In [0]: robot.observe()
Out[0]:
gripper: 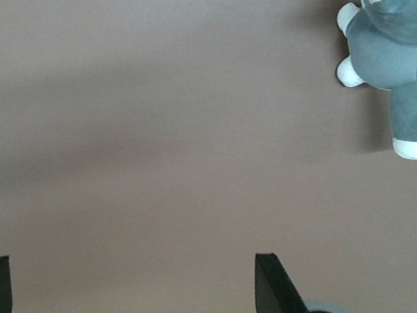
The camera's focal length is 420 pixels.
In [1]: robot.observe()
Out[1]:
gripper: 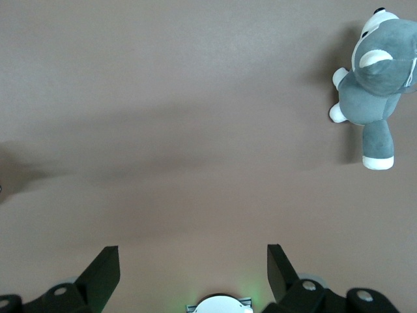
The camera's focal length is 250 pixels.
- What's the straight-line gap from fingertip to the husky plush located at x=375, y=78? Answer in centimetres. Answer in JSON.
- {"value_cm": 39.9}
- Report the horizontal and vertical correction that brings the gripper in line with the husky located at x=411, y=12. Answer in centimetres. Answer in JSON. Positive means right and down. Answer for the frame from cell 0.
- {"right_cm": 26.4, "down_cm": -12.8}
